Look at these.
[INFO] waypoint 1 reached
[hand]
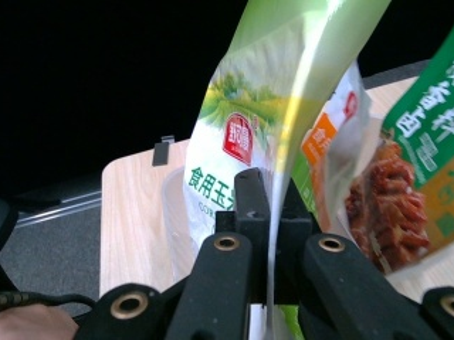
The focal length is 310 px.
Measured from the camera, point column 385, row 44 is 1.138 m away.
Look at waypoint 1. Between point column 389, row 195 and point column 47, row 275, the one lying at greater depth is point column 47, row 275.
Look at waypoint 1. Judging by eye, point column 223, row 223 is 0.087 m from the camera.
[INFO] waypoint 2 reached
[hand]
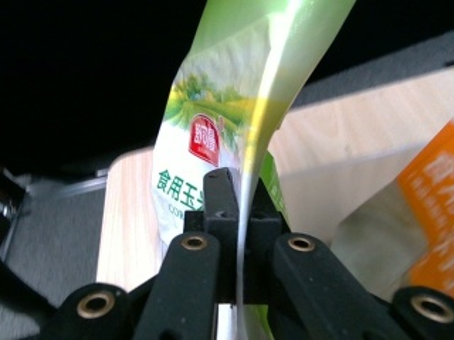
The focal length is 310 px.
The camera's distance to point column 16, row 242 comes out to 1.088 m.
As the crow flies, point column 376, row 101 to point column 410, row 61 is 0.979 m.
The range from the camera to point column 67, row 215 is 1.117 m.
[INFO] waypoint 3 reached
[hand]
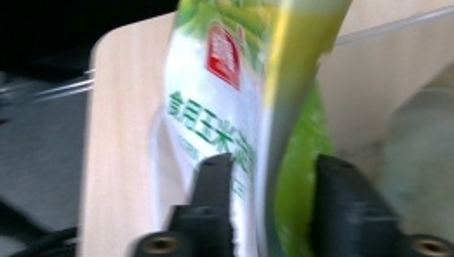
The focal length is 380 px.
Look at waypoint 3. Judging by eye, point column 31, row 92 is 1.233 m from the camera.
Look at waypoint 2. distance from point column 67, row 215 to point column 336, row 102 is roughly 1.091 m
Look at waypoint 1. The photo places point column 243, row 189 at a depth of 0.093 m.
